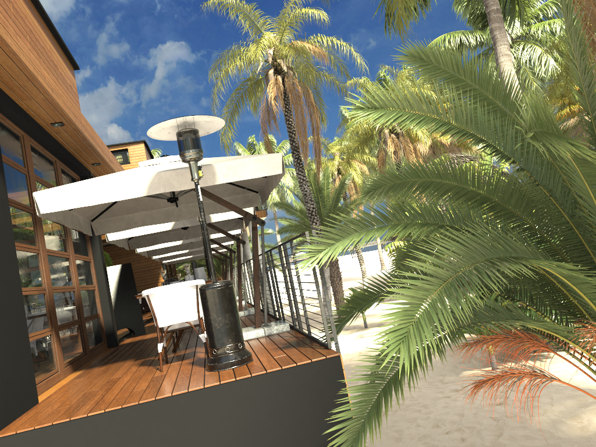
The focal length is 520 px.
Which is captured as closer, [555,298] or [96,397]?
[96,397]

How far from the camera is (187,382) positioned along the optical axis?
13.3ft

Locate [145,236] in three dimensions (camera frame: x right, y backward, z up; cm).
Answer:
(-310, -1048, -47)

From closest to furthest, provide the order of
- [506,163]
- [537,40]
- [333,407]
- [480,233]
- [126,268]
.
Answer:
[480,233] → [333,407] → [126,268] → [506,163] → [537,40]

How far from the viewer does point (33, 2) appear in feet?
22.6

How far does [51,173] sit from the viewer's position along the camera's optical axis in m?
6.90

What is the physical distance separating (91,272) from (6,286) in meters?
4.06

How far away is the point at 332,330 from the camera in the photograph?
14.0 feet

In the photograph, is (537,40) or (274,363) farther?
(537,40)

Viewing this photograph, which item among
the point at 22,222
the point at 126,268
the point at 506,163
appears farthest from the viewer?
the point at 506,163

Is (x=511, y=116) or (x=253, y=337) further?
(x=253, y=337)

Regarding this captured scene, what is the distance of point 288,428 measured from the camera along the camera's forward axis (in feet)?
12.7

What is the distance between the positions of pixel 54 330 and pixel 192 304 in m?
1.87

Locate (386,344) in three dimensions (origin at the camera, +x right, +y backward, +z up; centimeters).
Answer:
(45, -259, -66)

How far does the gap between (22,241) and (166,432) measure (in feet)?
9.09

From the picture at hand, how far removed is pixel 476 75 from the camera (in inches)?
181

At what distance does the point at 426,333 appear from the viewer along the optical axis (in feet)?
8.67

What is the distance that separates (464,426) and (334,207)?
14.6 meters

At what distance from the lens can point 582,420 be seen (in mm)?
6202

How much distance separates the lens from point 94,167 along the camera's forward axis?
8.68 metres

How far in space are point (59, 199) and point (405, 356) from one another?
3660mm

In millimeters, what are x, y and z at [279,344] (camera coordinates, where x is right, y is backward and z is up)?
(-187, -5094, -1289)

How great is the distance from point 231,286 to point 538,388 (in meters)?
2.60
